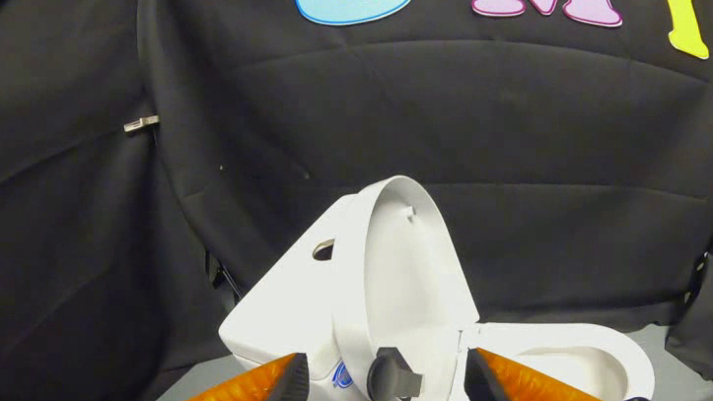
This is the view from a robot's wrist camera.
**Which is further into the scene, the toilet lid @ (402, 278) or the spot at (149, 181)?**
the spot at (149, 181)

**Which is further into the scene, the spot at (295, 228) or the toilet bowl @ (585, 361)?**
the spot at (295, 228)

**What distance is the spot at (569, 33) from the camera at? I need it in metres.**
approximately 0.512 metres

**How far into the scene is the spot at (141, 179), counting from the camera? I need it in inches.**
approximately 33.1 inches

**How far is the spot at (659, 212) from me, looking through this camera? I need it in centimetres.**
approximately 61.2 centimetres

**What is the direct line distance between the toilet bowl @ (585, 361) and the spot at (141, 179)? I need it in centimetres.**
approximately 127.9 centimetres

